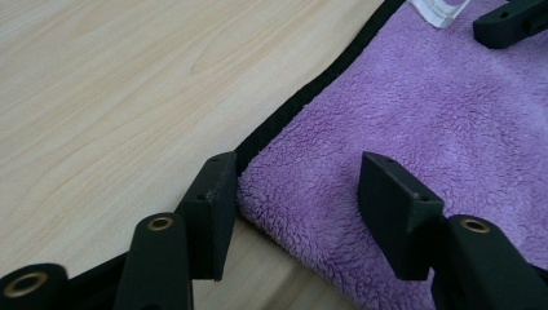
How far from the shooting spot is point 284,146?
0.341 feet

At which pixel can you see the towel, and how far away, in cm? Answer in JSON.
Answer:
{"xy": [414, 110], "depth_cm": 11.8}

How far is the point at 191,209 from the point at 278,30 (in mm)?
130

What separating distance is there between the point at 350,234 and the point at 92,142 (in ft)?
0.38

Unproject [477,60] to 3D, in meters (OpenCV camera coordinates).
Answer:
(0.107, -0.050, 0.145)

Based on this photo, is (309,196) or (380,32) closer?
(309,196)

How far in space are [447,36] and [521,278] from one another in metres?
0.14

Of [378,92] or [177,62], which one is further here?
[177,62]

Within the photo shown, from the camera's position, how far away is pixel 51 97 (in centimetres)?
13.6

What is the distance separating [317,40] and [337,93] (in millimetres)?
53

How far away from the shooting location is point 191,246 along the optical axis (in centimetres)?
6.9

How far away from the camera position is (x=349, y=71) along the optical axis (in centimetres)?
13.3

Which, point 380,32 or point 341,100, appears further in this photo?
point 380,32

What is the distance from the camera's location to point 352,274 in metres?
0.08

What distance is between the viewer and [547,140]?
0.355 feet

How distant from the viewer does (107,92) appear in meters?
0.14

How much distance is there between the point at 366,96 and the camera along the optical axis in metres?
0.12

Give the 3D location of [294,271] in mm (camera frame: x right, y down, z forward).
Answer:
(8, 42, 101)
